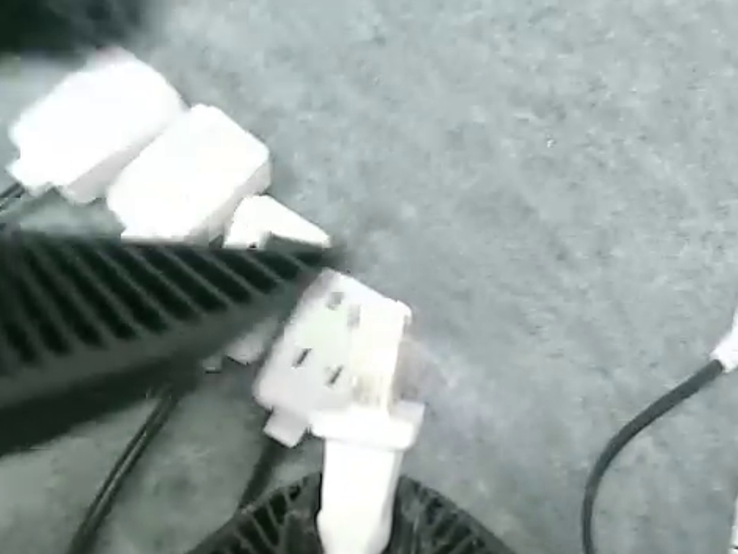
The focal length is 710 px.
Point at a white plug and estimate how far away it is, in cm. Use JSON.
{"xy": [77, 137], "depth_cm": 22.7}
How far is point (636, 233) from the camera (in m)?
0.271
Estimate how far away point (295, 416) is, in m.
0.216
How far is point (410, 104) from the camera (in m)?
0.271
